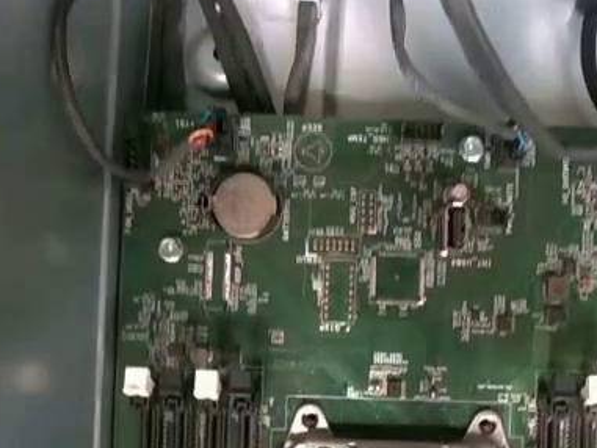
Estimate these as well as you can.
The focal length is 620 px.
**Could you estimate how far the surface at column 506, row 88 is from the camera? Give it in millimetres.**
153 mm

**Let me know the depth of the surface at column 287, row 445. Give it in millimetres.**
190 mm

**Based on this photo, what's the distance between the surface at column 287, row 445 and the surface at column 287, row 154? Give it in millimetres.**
92 mm

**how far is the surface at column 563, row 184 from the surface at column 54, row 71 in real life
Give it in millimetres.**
150 mm

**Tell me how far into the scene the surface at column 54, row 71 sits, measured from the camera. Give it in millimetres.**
171 mm

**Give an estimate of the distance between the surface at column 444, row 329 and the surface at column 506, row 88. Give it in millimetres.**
78 mm

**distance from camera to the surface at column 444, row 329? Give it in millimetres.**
191 mm

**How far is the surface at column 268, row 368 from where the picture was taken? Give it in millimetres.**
196 mm

